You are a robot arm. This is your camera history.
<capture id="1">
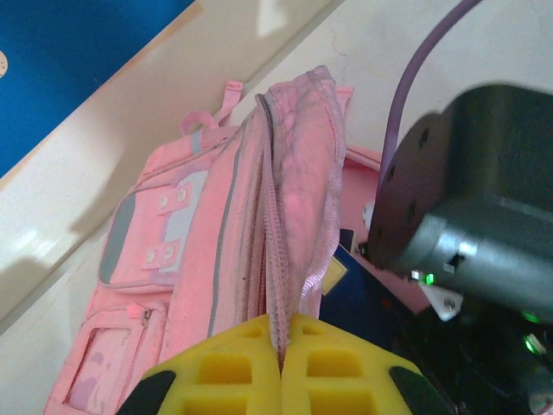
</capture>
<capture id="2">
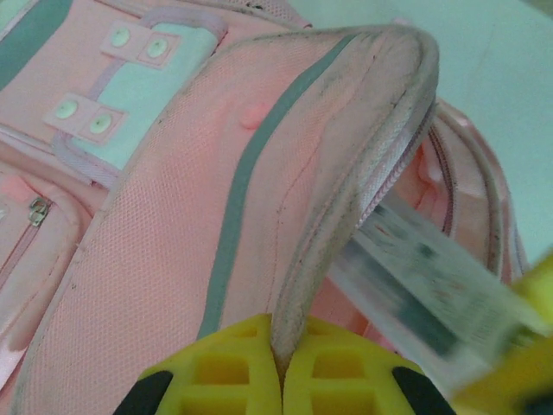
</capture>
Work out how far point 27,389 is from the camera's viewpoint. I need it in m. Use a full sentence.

The distance from the camera to point 27,389 is 0.143 metres.

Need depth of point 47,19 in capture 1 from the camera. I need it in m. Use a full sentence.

Point 47,19 in capture 1 has a depth from the camera of 0.339 metres.

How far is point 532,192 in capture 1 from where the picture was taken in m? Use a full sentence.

The range from the camera to point 532,192 in capture 1 is 0.077 metres.

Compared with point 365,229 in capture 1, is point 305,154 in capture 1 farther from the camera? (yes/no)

no

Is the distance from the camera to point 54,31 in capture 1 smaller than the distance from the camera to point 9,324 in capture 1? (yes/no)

yes

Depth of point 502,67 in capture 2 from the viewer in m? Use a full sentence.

Point 502,67 in capture 2 appears at a camera distance of 0.342 metres.

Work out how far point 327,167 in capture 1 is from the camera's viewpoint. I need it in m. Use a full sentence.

Relative to the camera, point 327,167 in capture 1 sits at a depth of 0.121 metres.

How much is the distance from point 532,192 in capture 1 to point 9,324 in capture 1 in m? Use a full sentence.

The straight-line distance between point 532,192 in capture 1 and point 9,324 in capture 1 is 0.609 metres.

